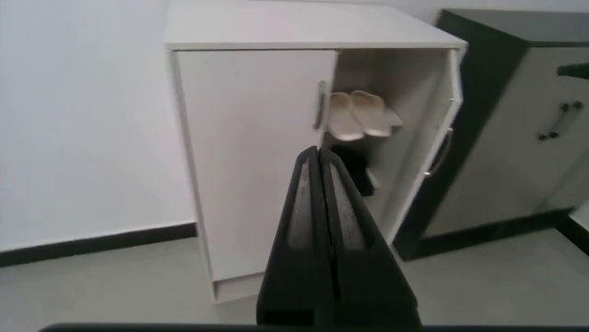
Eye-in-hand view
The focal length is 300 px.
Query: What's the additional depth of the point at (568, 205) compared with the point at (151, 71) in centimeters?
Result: 55.4 cm
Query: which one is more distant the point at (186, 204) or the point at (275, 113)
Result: the point at (186, 204)
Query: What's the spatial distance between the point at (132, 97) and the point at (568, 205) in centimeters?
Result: 175.8 cm
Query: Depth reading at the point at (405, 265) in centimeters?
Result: 119.6 cm
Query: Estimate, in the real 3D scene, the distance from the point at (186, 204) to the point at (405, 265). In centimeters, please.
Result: 87.5 cm
